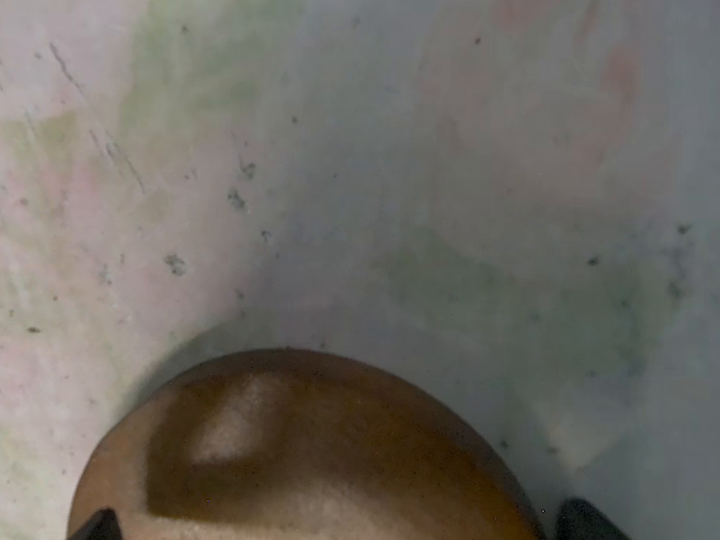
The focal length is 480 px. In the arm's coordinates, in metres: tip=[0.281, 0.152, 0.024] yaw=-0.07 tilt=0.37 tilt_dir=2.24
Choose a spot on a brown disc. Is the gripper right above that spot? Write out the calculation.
Brown disc: at (329, 530)
Spot straight below the gripper: (328, 529)
Gap right in the image: about 0.001 m
Gap up in the image: about 0.002 m
Image right, in the arm's axes = (cos(yaw), sin(yaw)) = (cos(-0.07), sin(-0.07)) = (0.998, -0.070)
Image up, in the arm's axes = (-sin(yaw), cos(yaw)) = (0.070, 0.998)
Move = gap right * image right + gap up * image up = 0.001 * (0.998, -0.070) + 0.002 * (0.070, 0.998) = (0.001, 0.002) m
Target = tip + move = (0.281, 0.152) + (0.001, 0.002) = (0.282, 0.154) m
Length of the move = sqrt(0.001^2 + 0.002^2) = 0.002 m
Lined up (within 0.02 m)? 0.002 < 0.02, so yes
